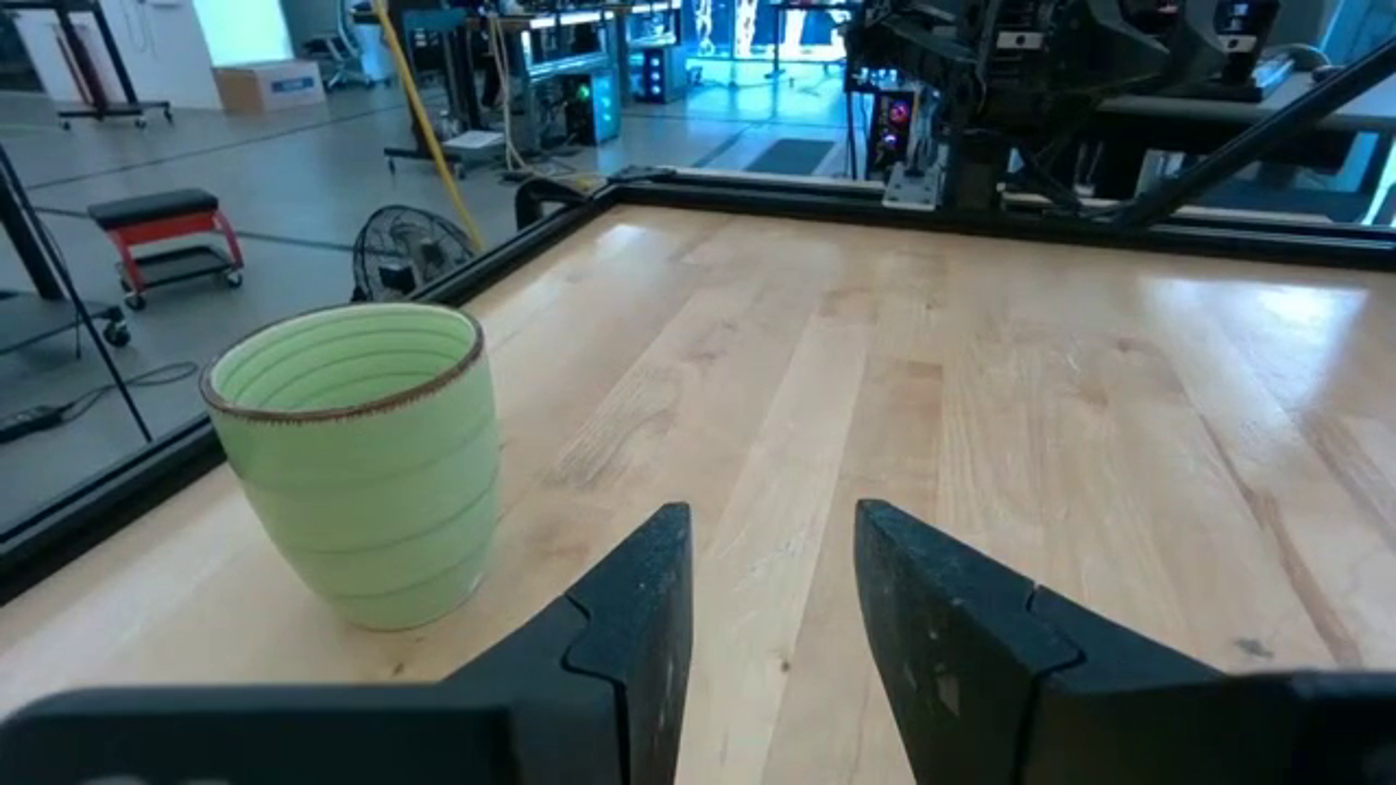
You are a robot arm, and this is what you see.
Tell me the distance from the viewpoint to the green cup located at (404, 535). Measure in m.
0.235 m
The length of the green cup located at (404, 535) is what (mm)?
121 mm
